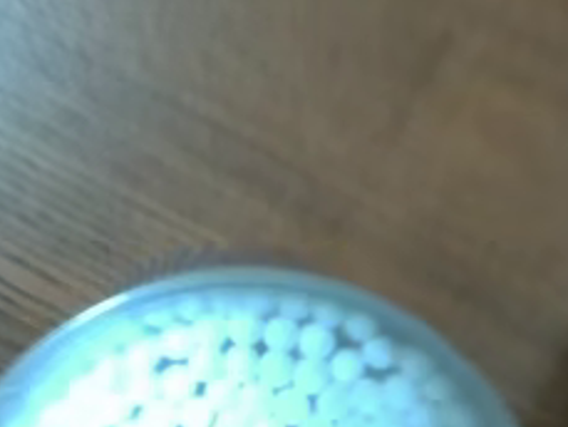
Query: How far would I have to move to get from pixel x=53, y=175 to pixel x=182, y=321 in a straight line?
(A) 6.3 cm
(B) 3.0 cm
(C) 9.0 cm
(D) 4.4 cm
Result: C
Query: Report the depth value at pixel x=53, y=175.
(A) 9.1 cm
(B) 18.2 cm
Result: B
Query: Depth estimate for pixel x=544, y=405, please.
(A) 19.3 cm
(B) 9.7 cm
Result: A
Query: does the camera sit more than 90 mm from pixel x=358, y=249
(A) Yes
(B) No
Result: A
